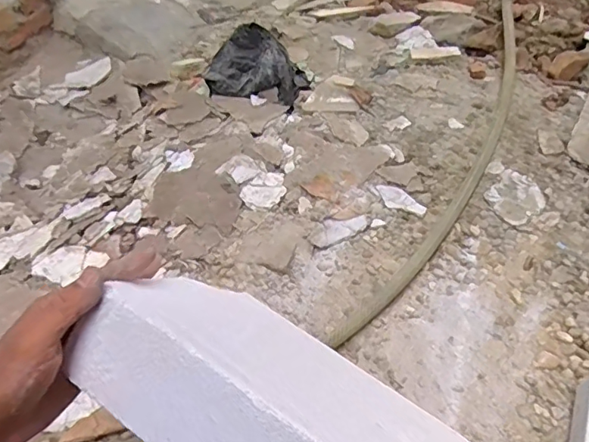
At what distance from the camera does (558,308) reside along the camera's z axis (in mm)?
680

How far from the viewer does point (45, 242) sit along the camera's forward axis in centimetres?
83.0

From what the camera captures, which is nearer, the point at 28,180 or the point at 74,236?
the point at 74,236

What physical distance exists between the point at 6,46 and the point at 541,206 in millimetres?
1170

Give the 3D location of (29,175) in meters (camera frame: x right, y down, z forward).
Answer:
(-0.507, -0.088, 1.016)

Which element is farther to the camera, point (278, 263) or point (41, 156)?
point (41, 156)

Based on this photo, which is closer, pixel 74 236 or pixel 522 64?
pixel 74 236

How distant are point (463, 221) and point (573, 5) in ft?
2.643

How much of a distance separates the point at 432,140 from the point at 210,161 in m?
0.387

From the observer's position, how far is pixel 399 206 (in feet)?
2.687

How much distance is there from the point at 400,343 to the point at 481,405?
115 millimetres

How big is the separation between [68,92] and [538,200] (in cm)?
100.1

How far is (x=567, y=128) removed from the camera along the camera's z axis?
92.3 centimetres

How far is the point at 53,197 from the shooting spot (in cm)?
92.4

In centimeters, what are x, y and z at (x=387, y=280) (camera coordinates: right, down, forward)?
(12.7, 8.1, 72.0)

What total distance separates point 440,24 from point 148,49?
26.44 inches

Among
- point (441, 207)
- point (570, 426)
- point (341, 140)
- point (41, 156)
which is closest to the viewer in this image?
point (570, 426)

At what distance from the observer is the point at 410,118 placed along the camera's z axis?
0.961 m

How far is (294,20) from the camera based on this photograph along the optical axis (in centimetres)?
133.1

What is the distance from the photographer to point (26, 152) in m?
1.063

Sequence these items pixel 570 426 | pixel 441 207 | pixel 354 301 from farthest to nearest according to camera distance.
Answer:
pixel 441 207, pixel 354 301, pixel 570 426

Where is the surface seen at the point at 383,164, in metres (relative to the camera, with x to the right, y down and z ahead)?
(0.148, -0.094, 0.883)

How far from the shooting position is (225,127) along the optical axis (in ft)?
3.263
